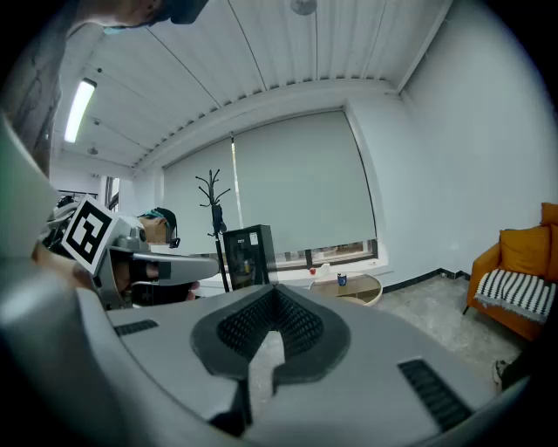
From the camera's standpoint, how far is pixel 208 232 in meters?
1.864

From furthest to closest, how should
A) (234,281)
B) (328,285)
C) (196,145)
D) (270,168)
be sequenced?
(196,145) > (270,168) > (234,281) > (328,285)

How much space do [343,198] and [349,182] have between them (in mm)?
225

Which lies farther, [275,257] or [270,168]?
[275,257]

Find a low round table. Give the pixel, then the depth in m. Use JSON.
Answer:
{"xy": [362, 292], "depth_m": 0.864}

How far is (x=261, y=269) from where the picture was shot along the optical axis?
1.101m

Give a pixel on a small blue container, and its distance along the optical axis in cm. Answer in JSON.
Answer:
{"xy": [342, 280], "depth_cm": 96.8}

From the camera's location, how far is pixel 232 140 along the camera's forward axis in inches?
69.56

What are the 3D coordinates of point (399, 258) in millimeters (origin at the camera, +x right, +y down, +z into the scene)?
(1397, 433, 1182)

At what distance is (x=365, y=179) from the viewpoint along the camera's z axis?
143.1 centimetres

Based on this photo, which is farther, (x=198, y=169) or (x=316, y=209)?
(x=198, y=169)

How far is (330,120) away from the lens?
4.890 feet

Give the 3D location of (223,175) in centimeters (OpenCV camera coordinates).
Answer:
(-81.7, -67.1, 180.0)

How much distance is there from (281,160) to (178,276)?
1.747 metres

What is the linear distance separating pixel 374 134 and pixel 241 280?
7.219 ft

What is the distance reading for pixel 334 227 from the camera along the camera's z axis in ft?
4.986

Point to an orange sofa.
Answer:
[523,263]

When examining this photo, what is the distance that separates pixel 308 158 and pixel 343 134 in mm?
600

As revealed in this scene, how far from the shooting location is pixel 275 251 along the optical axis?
166.0 cm

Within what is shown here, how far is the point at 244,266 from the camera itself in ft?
3.715
